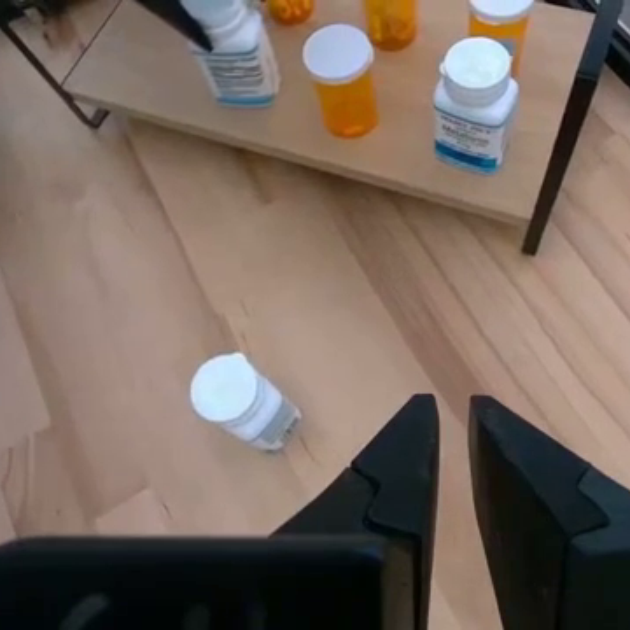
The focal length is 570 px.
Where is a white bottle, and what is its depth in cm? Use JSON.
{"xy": [475, 90], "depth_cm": 33.1}
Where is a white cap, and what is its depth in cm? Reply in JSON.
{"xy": [335, 49], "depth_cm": 36.8}
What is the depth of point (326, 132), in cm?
42.8
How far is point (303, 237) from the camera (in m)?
0.447
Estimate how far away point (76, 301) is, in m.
0.441
